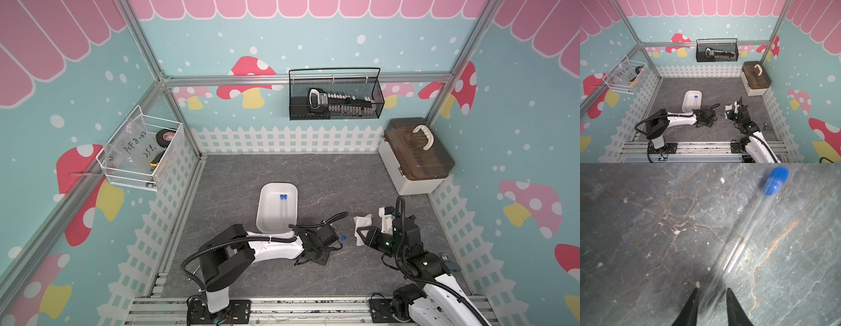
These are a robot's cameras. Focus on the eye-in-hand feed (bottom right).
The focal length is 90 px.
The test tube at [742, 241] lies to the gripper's right.
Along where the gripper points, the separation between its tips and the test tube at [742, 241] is 1.0 inches.
